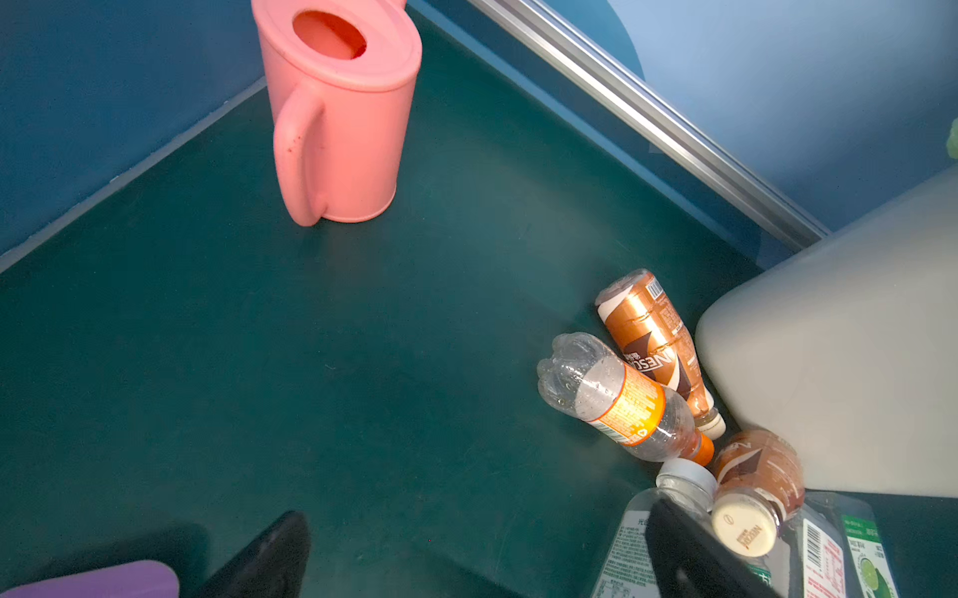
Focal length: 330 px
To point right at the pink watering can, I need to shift 3.4 inches to the left and 3.9 inches up.
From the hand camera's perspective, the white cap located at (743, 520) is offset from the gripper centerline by 4.4 inches down.
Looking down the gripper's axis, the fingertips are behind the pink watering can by 6.5 inches.
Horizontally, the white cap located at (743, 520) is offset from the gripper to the right.
